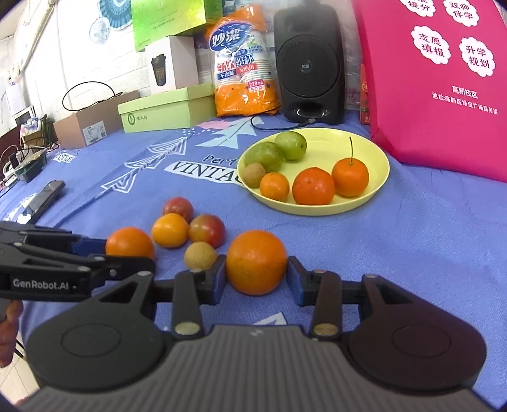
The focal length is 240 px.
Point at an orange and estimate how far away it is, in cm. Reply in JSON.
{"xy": [256, 262], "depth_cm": 12.1}
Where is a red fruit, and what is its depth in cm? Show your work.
Pixel: (206, 228)
Endpoints: (190, 224), (225, 235)
Apparent size = sqrt((225 - 190)^2 + (235 - 224)^2) = 37 px
Real size: about 3.1 cm
Depth = focal length * real size / apparent size = 240 * 3.1 / 37 = 20.1 cm
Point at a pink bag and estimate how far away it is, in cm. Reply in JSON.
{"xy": [428, 131], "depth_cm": 23.6}
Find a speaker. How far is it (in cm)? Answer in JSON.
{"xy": [310, 69], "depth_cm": 36.1}
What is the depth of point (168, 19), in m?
0.430
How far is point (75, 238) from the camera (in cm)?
16.2
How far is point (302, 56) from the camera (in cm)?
35.5
